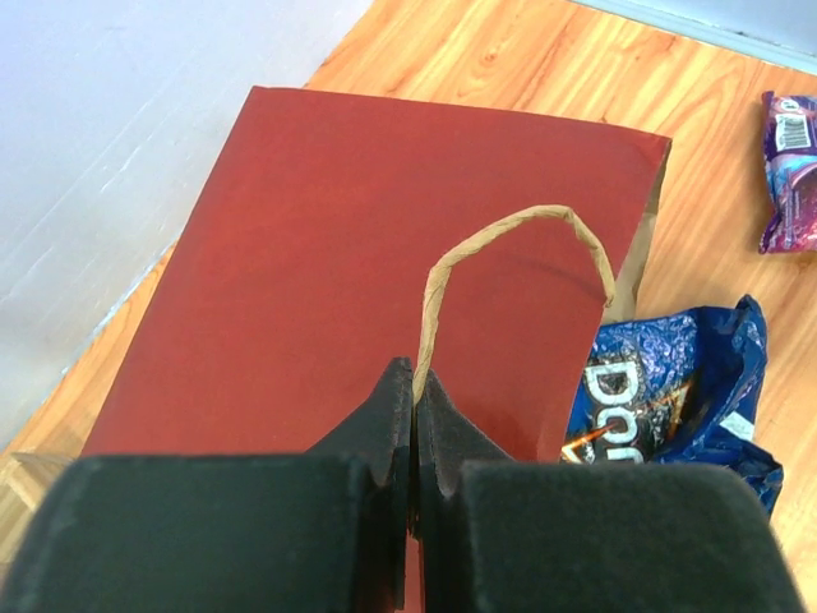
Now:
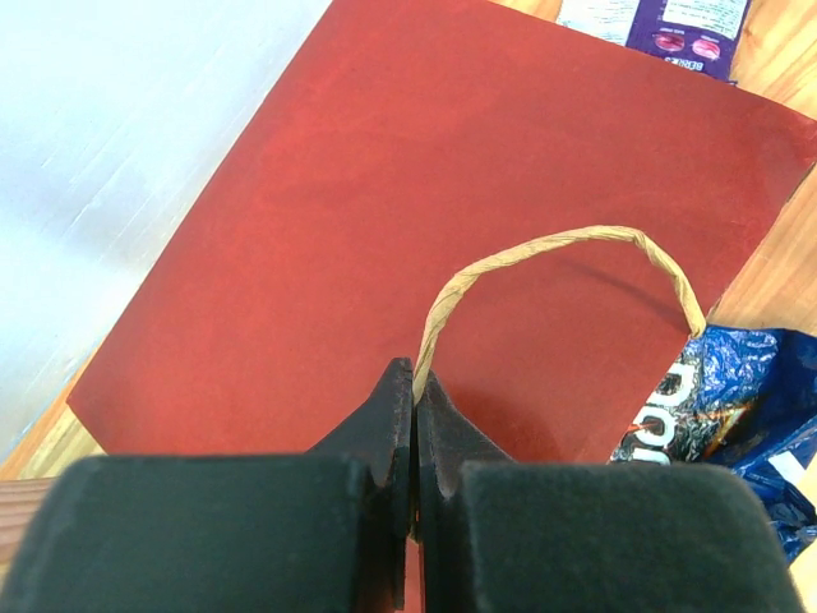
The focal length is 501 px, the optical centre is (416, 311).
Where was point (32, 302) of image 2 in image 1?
out of view
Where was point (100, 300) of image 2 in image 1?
[20, 385]
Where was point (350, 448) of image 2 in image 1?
on the gripper
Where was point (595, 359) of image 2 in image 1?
hidden
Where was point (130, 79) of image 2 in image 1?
[47, 182]
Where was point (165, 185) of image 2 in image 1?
[87, 273]
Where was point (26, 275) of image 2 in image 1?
out of view
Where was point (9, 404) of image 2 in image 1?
out of view
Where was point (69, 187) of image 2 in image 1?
out of view
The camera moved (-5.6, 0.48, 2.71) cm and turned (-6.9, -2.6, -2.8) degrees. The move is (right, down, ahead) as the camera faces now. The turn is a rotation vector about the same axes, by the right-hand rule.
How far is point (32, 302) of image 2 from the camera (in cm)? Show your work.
Match in image 1: out of view, so can't triangulate
Depth by eye ≈ 36.2 cm
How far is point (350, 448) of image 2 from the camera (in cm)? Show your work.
Match in image 1: it moves with the camera, so can't triangulate
Depth by eye ≈ 8.3 cm
